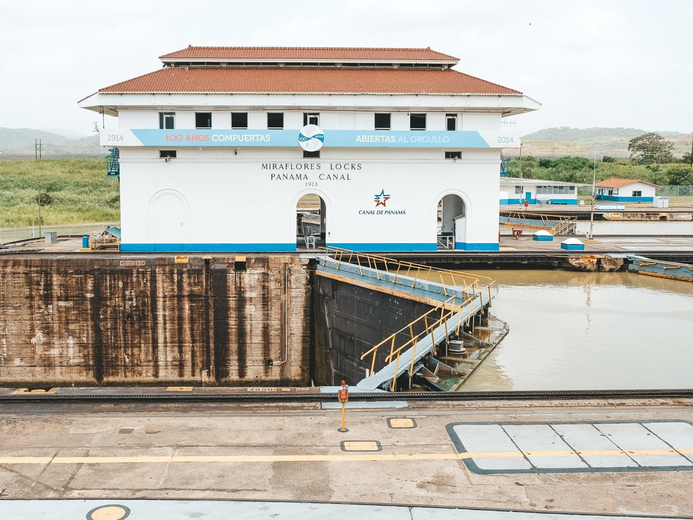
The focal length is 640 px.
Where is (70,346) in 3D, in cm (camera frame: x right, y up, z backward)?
(-976, -307, -2234)

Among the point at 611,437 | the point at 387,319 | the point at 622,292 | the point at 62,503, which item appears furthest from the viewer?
the point at 622,292

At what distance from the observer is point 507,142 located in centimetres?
2931

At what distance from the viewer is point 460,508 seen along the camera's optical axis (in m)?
8.41

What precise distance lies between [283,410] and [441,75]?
2330 centimetres

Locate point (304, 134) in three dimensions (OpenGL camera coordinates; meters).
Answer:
(-1.81, 5.35, -27.42)

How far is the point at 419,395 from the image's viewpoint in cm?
1215

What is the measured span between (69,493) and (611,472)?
298 inches

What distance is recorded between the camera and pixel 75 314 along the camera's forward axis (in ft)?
73.2

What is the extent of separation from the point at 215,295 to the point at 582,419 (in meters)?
14.6

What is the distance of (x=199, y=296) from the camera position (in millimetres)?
22818

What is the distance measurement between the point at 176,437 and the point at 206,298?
12.8 metres

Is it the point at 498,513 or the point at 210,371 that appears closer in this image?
the point at 498,513

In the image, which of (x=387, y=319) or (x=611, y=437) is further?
(x=387, y=319)

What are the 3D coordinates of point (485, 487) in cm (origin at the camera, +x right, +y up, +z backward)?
(190, -311, -897)

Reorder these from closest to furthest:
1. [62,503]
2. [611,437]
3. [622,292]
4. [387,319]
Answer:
[62,503], [611,437], [387,319], [622,292]

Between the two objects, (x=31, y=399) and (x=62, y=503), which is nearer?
(x=62, y=503)

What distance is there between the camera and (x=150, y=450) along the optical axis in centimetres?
989

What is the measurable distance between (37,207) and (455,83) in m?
48.5

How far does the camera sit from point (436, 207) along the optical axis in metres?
28.9

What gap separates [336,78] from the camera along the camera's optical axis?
97.4 feet

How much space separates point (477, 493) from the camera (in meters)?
8.81

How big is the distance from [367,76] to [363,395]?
21.3 meters
